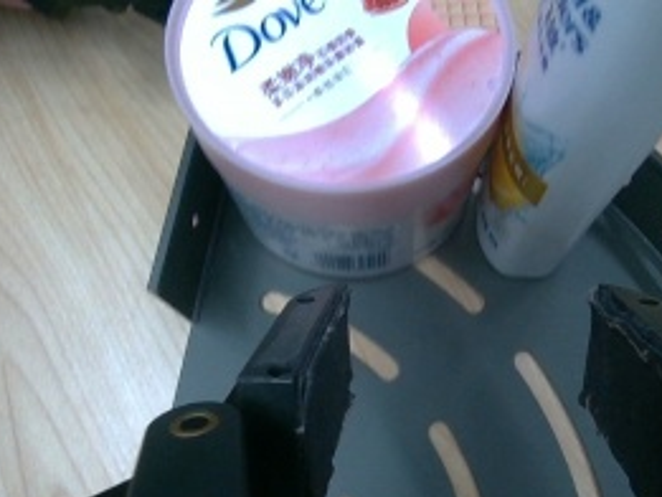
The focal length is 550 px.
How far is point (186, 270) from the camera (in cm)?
18.4
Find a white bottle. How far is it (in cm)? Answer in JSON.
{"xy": [622, 57], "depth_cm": 10.2}
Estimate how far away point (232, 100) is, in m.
0.144
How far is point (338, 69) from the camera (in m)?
0.148
